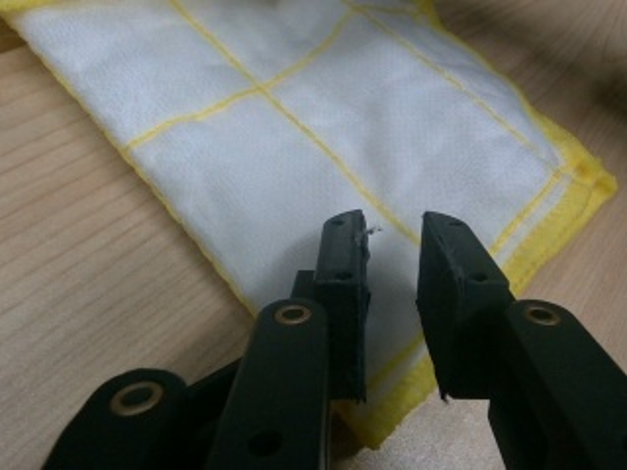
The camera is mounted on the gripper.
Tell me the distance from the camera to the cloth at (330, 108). It's about 14.4 centimeters away.
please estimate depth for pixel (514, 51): Maybe 18.4 centimeters.
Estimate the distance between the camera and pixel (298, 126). Roughly 13.8 centimeters.
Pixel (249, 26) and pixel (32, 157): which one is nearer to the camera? It looks like pixel (32, 157) is nearer.
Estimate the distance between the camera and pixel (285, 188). Roughly 12.4 centimeters from the viewpoint.
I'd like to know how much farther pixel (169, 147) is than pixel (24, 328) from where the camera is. Approximately 2.6 centimeters.
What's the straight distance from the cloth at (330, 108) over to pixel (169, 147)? That's roughly 5.4 centimeters.
